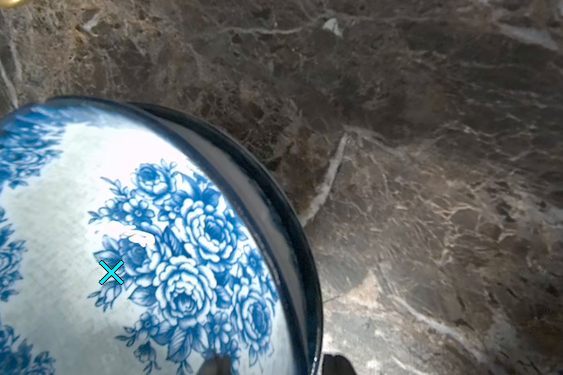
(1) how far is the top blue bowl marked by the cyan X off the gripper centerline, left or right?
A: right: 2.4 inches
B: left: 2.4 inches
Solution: B
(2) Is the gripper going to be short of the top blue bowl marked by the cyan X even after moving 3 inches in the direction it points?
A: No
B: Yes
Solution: A
